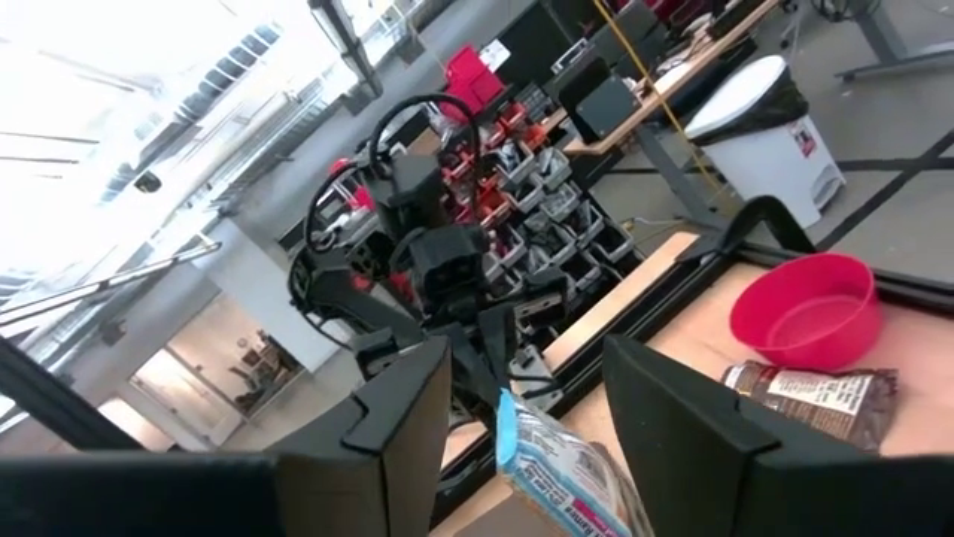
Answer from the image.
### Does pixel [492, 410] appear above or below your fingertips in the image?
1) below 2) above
1)

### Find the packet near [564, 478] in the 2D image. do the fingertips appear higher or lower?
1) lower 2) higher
2)

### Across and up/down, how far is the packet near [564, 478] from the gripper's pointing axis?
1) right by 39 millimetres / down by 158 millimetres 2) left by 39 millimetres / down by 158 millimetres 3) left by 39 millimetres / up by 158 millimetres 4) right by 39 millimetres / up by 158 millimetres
1)

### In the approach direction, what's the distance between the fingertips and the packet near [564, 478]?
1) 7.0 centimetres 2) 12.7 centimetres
2)

